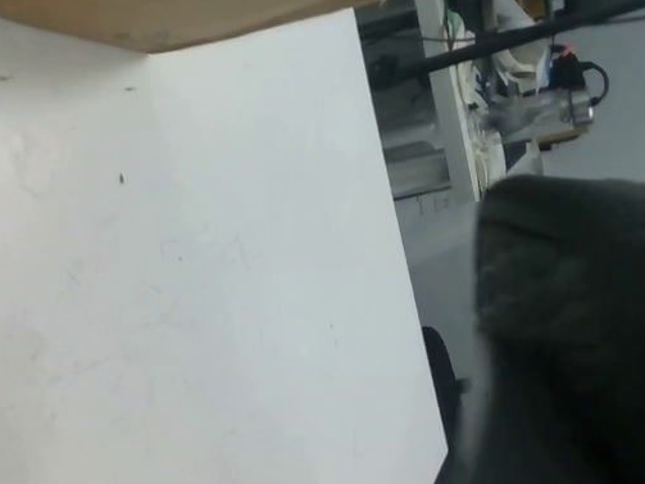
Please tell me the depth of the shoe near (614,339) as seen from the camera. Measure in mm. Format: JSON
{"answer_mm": 100}
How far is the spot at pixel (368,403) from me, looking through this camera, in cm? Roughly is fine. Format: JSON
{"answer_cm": 59}
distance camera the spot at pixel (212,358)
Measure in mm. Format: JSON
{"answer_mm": 396}
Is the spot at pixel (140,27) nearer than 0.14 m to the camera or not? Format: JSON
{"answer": false}
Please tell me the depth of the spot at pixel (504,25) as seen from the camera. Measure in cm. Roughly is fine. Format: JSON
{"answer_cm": 158}
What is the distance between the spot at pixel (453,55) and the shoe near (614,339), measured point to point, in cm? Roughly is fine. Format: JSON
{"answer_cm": 89}
